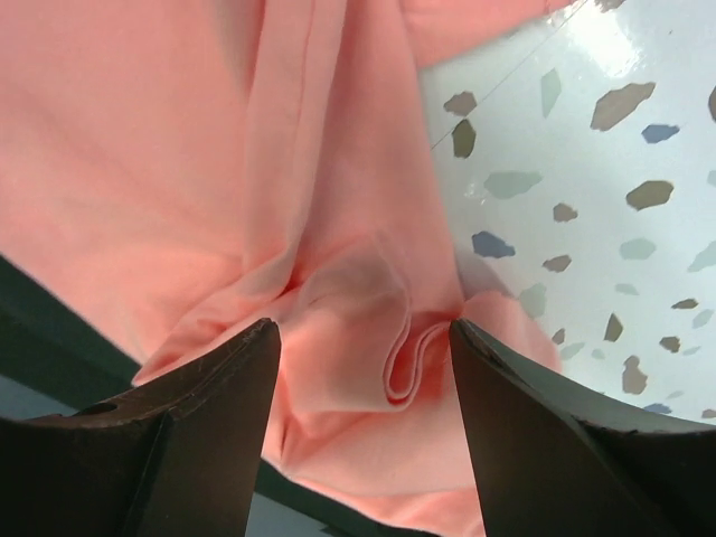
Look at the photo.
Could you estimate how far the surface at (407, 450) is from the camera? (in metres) I'd estimate 0.174m.
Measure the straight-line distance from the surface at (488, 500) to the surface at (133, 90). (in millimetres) Estimated: 162mm.
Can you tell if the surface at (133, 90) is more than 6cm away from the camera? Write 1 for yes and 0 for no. 1
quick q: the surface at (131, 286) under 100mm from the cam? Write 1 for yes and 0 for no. 0
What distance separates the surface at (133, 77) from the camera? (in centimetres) Looks like 14.3cm.
